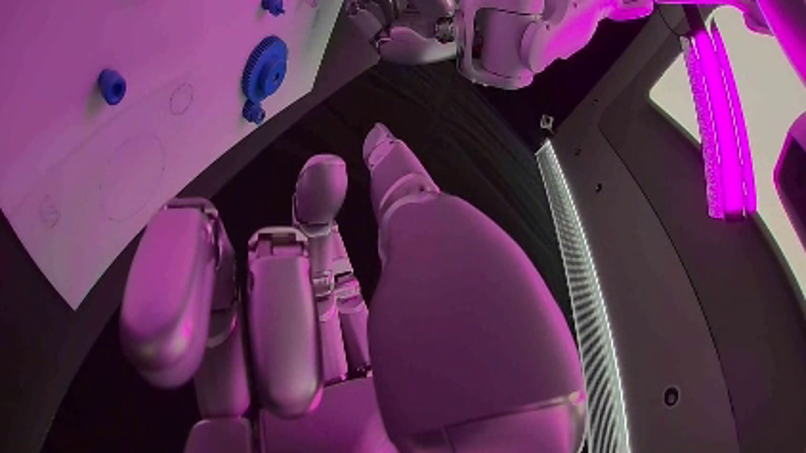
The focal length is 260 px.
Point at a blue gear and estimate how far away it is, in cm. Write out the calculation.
Location: (264, 71)
Endpoints: (243, 115), (279, 41)
Size in pixels = √((279 - 243)² + (115 - 41)²) = 82 px
Real size ≈ 7.5 cm
Distance = focal length · real size / size in pixels = 260 · 7.5 / 82 = 23.8 cm
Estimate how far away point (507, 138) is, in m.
2.218
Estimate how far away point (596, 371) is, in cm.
109.2
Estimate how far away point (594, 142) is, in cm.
183.9
